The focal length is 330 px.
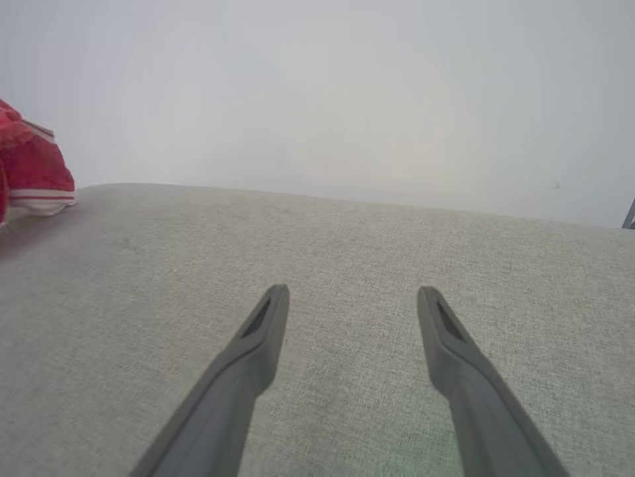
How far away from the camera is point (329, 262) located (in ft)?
0.836

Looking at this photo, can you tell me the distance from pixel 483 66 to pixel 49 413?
0.518 metres

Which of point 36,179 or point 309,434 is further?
point 36,179

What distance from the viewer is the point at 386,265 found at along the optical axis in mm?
243

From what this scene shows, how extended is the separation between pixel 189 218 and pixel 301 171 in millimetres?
269

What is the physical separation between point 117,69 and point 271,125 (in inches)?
12.47

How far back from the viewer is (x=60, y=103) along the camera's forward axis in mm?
737

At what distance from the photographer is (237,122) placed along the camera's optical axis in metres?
0.587

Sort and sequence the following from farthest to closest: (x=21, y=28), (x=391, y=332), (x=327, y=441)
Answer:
1. (x=21, y=28)
2. (x=391, y=332)
3. (x=327, y=441)

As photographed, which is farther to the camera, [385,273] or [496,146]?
[496,146]

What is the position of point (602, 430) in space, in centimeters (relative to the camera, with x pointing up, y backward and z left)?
(-8.4, -12.9, -12.4)

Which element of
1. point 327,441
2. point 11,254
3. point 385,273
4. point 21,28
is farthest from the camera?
point 21,28

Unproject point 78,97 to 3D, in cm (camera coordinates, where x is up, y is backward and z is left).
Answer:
(28.9, -70.6, 48.9)

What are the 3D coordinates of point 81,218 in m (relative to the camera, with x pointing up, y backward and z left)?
(0.023, -0.411, 0.279)

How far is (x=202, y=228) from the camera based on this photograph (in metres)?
0.338

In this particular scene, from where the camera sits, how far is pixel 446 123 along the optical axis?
45.0 centimetres

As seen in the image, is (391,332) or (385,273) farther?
(385,273)

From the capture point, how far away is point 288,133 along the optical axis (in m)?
0.560

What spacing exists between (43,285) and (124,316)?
10.6cm

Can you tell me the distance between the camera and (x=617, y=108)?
1.173ft

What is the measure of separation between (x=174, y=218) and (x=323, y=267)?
203 millimetres

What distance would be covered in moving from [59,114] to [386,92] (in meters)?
0.735

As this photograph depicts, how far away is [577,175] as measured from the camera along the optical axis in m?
0.414
